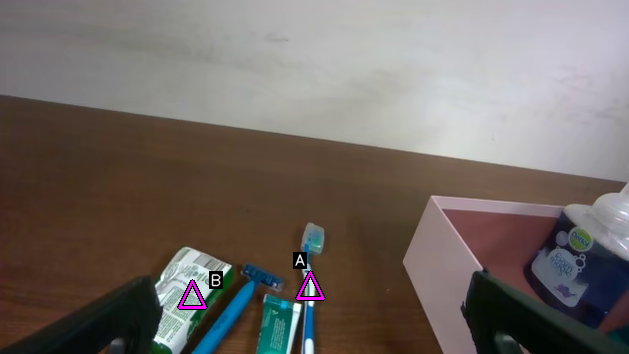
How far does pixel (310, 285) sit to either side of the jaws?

Left by 0.2 in

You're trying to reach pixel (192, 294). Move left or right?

Left

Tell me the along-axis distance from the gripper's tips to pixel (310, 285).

6.1 in

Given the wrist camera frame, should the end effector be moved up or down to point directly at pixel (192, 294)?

Down

